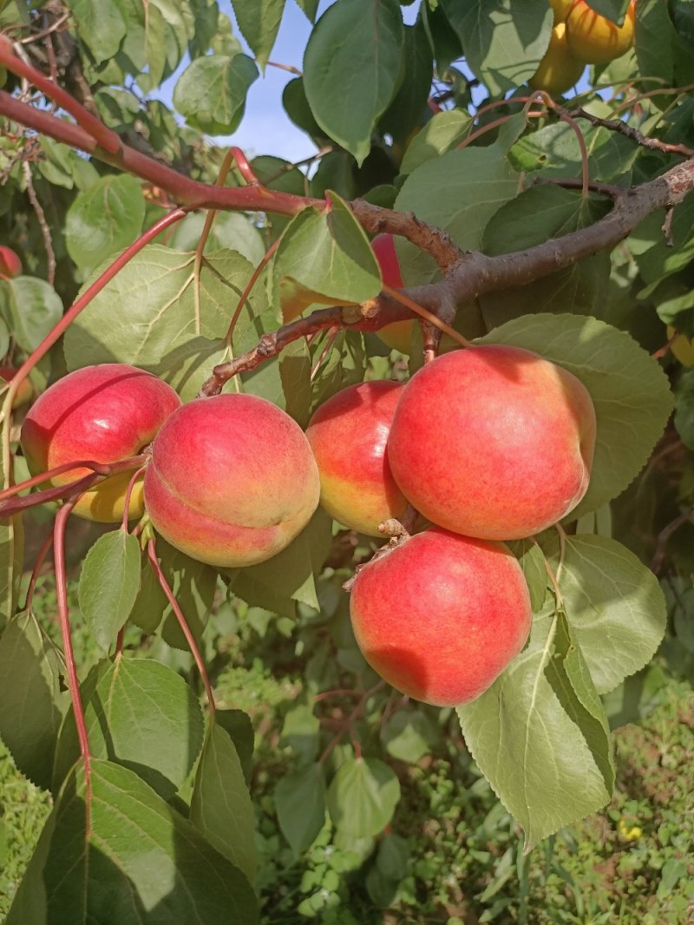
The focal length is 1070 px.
1. What's the range from the camera to the ripe red apricot at (494, 442) (cm)?
27.7 centimeters.
2. From where this photo was taken, how far away is pixel (113, 430) (cm)?
31.7 centimeters.
3. How far does the green leaf at (542, 736) lie from the point of view of this shot (cm)?
31.3 centimeters.
4. For my depth test, please say which of pixel (310, 249) and pixel (605, 442) is the farther object.
Pixel (605, 442).
5. Distance of pixel (34, 441) from the lens (cm)?
32.4 centimeters.
6. What's the distance between pixel (113, 430) and pixel (34, 441) (cm)?
2.7 centimeters.
7. Measure how far the ripe red apricot at (494, 442) and the green leaf at (542, 736) are from each other. Answer in cm.
9.4 centimeters.
